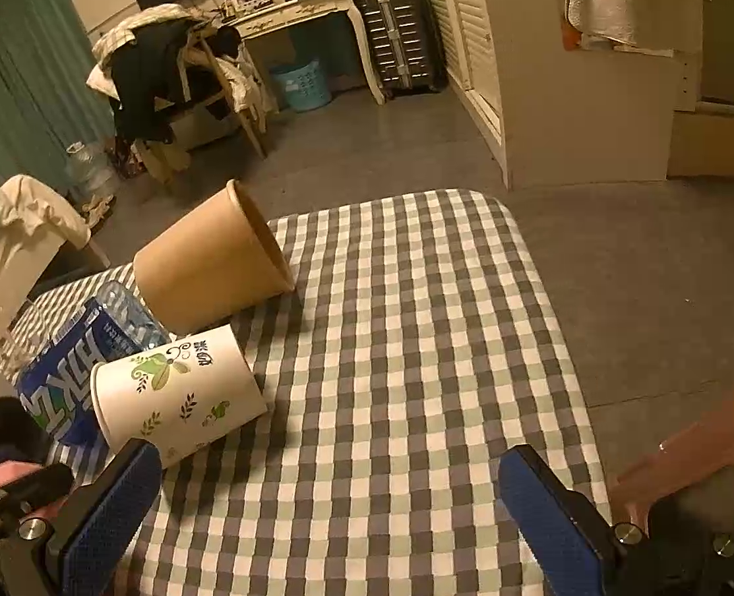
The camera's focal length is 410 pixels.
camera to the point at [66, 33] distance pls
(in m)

1.931

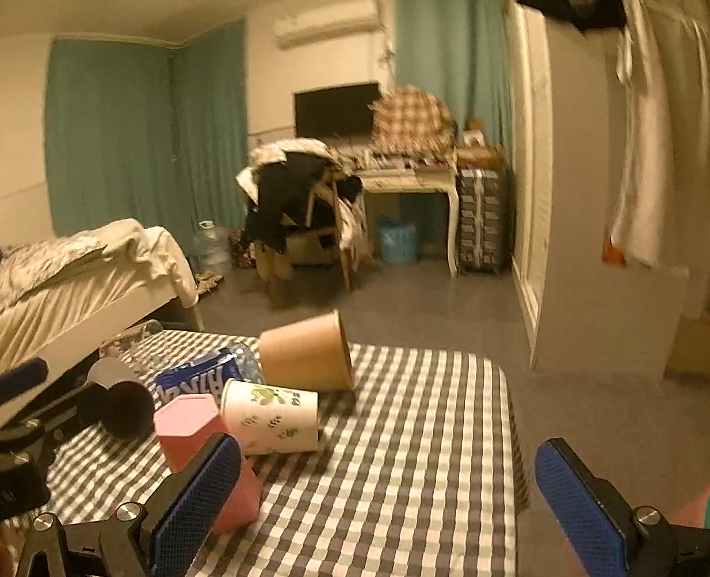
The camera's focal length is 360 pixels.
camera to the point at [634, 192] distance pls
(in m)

0.861

